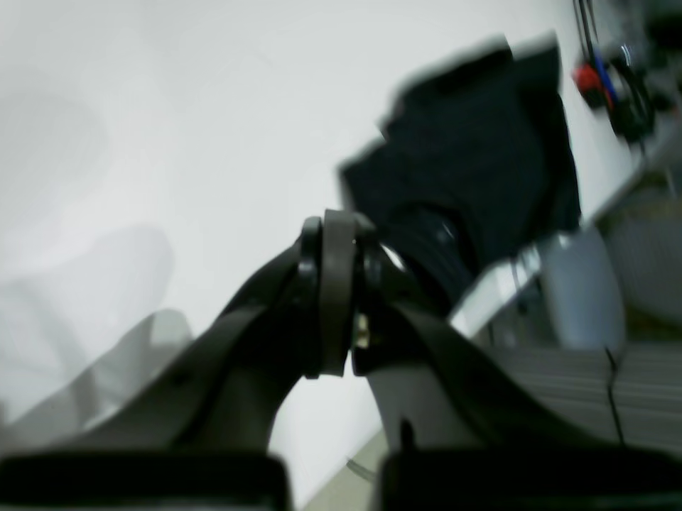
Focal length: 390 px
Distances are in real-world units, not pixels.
The estimated distance from the point at (30,326) to the point at (266,251) is 0.13 m.
The distance between the lens and the point at (650,414) is 0.29 m.
The depth at the point at (607,370) is 0.32 m.
Between the point at (266,251) and the point at (17,409), the one closer to the camera is the point at (17,409).
Of the point at (30,326) and the point at (220,88), the more distant from the viewpoint is the point at (220,88).
The point at (192,48) lies at roughly 0.24 m from the camera.
